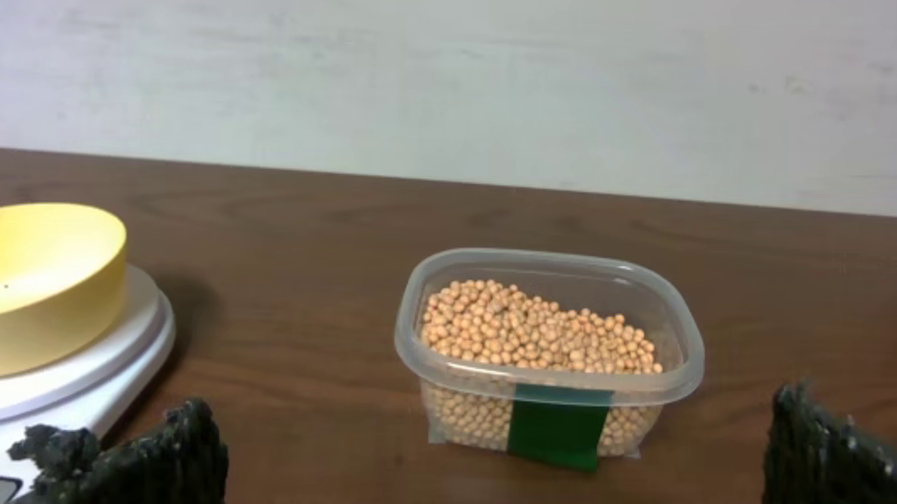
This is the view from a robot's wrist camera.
Moving the pale yellow bowl @ (26, 285) away from the photo's centre by pulling: which side is the puller on, left or right?
left
In a per-half count of items, which half's total, right or left, does the white scale @ (110, 373) not add to?
right
